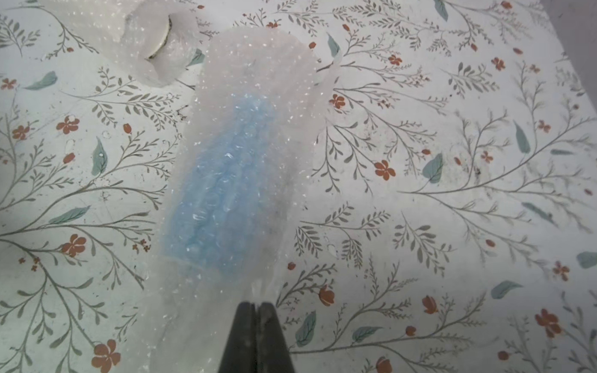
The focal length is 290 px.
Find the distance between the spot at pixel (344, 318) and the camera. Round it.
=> 23 centimetres
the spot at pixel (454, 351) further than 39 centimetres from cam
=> no
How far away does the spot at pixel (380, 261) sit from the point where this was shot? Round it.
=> 25 centimetres
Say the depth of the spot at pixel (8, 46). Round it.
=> 22 centimetres
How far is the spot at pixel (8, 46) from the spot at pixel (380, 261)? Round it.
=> 38 centimetres
